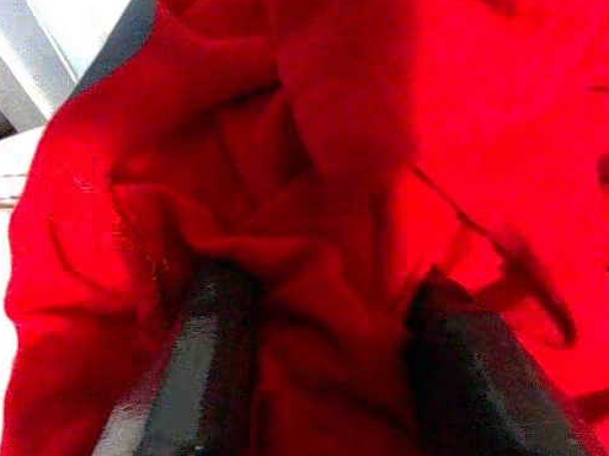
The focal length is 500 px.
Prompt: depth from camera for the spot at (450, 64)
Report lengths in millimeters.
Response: 73mm.

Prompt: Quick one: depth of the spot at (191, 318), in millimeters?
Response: 73mm.

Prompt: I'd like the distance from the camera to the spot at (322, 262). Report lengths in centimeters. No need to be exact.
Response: 8cm.

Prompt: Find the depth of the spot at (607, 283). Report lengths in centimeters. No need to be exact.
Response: 9cm.

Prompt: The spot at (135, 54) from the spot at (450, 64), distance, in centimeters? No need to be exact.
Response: 6cm.

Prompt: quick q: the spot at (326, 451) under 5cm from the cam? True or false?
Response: False.

